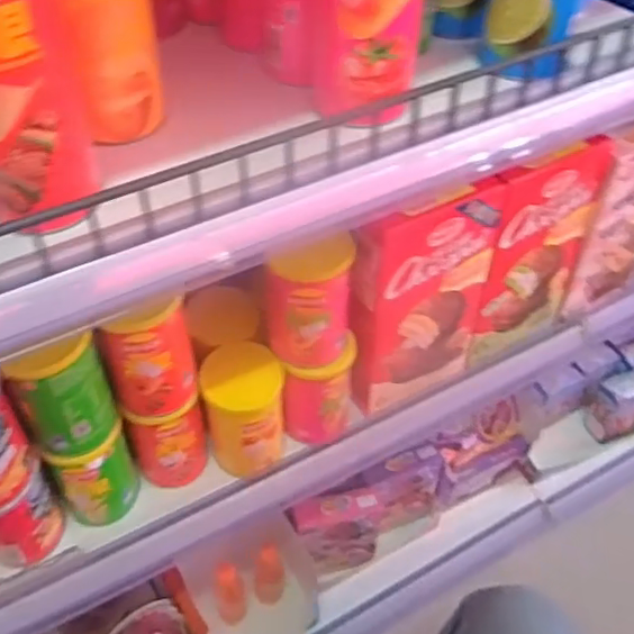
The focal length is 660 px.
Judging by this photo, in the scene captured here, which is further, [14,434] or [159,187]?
[14,434]

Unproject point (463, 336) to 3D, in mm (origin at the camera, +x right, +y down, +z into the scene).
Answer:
(135, 14, 664)

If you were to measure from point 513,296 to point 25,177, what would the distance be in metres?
0.475

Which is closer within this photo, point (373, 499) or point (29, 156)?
point (29, 156)

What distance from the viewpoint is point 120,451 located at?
56.4 centimetres

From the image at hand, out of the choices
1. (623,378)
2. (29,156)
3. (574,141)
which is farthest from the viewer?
(623,378)

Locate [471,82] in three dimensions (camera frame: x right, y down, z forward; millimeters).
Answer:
(99, -154, 431)

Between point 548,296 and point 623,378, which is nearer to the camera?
point 548,296

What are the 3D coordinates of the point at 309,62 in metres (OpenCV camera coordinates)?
(-0.005, -0.177, 0.444)

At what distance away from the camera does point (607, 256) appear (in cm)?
70.2

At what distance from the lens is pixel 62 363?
0.444 meters

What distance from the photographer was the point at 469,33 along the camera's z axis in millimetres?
520

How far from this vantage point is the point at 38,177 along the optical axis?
0.336 metres

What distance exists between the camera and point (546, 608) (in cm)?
61.4

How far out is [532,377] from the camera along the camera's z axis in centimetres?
98.0

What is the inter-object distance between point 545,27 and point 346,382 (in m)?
0.335

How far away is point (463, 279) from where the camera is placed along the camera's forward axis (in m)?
0.596

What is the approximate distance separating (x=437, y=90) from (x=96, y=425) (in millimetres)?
346

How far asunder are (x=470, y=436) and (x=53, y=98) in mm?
757

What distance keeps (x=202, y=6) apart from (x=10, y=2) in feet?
0.984

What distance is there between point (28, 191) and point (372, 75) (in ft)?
0.731

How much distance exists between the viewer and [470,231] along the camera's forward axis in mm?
551

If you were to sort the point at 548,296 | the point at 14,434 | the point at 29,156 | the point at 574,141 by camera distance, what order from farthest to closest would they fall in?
1. the point at 548,296
2. the point at 574,141
3. the point at 14,434
4. the point at 29,156
